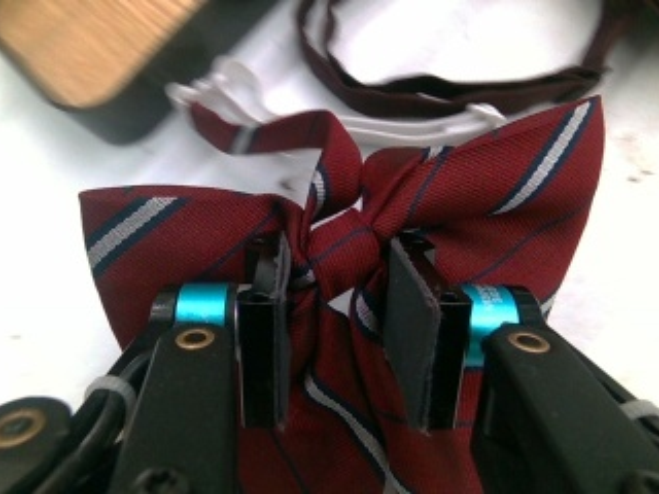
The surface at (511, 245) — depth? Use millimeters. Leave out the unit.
98
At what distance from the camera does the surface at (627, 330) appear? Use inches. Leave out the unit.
5.6
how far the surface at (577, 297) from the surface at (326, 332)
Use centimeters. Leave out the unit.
9.1
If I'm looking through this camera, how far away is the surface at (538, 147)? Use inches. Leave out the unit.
3.6
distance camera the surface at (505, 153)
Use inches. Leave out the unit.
3.6
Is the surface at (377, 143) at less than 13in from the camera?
yes
